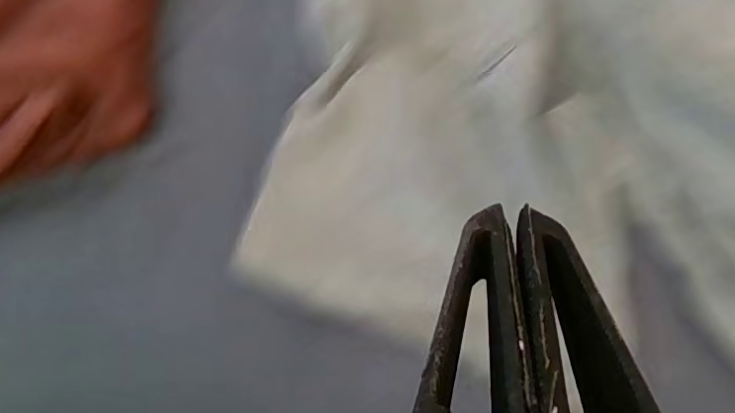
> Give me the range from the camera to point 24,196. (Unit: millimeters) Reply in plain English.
That's 520mm.
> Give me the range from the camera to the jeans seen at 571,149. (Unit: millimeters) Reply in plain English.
That's 413mm.
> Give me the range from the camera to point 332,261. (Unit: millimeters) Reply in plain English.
That's 425mm.
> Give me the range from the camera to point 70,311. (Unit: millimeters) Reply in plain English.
That's 484mm.
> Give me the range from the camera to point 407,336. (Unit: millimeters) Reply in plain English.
That's 424mm.
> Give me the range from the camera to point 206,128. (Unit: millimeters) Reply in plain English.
That's 532mm.
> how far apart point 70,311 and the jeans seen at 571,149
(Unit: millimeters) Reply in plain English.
Roughly 372mm in a straight line.
